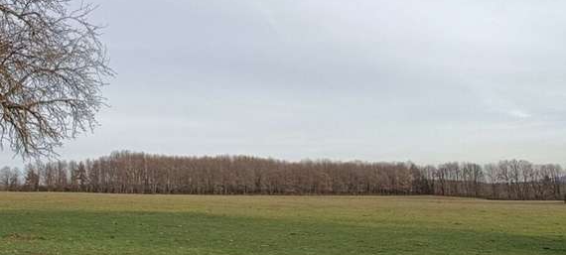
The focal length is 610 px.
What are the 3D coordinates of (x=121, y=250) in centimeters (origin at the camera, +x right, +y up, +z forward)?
(-464, -350, 1723)

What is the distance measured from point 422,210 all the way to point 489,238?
27.8m

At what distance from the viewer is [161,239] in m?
20.7

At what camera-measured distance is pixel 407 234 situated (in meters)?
24.4

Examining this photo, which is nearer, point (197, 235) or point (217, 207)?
point (197, 235)

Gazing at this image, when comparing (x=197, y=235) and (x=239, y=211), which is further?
(x=239, y=211)

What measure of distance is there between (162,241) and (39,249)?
4.31 metres

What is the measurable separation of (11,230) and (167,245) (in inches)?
275

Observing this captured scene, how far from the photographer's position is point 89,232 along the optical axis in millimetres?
22287

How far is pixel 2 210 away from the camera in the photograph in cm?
3330

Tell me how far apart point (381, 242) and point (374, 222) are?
11.2m

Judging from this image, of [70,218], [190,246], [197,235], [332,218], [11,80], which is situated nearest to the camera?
[11,80]

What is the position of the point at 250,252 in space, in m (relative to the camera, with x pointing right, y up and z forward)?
(-0.98, -3.57, 17.69)

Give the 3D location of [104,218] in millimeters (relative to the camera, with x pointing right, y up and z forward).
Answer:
(-8734, -4439, 29258)

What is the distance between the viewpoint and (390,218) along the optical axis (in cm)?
3663

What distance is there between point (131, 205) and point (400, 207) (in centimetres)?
2480

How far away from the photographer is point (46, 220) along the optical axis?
2659 cm

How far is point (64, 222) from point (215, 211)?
1492 cm

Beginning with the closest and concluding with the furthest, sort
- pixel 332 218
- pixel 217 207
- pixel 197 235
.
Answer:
pixel 197 235
pixel 332 218
pixel 217 207

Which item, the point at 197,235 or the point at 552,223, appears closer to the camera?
the point at 197,235

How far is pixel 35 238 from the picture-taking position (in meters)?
19.8

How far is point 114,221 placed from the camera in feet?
90.5

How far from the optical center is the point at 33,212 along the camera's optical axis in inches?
1245
